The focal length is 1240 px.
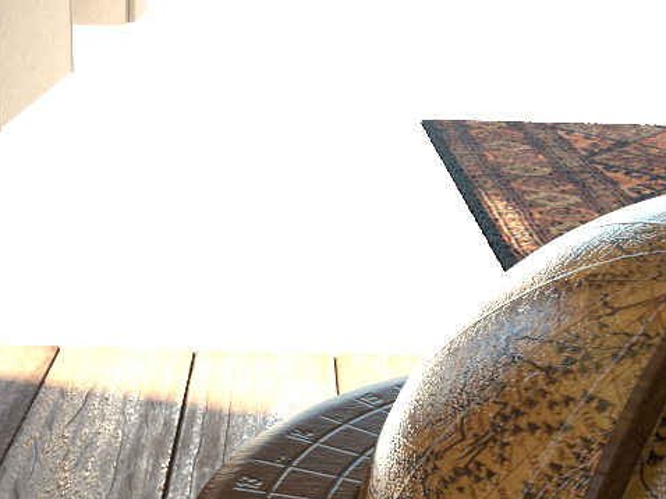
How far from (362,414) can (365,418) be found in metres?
0.01

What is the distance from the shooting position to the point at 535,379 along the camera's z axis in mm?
1099

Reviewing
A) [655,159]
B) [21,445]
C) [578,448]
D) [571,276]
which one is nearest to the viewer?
[578,448]

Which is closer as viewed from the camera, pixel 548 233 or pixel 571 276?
pixel 571 276

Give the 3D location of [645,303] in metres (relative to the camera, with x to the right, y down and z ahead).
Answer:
(0.27, 0.05, 1.09)

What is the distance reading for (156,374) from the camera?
14.4 ft

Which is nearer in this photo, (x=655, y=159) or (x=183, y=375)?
(x=183, y=375)

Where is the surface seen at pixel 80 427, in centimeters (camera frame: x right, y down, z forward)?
(-81, 57, 392)

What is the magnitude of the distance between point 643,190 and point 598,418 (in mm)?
6588

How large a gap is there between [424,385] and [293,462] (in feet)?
1.04

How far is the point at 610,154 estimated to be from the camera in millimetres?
8458

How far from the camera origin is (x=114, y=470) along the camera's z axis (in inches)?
143

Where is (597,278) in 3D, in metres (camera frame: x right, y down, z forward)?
(0.24, 0.03, 1.15)

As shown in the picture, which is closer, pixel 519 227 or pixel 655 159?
pixel 519 227

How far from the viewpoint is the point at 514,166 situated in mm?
7946

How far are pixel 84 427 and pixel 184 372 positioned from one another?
56cm

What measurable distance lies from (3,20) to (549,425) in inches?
326

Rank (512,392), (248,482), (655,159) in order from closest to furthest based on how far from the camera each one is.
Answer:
(512,392), (248,482), (655,159)

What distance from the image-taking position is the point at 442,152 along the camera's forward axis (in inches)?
327

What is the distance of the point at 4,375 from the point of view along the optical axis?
14.1 feet

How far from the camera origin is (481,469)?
1089 mm

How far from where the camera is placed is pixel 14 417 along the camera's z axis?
156 inches

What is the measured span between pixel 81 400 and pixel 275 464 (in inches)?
108
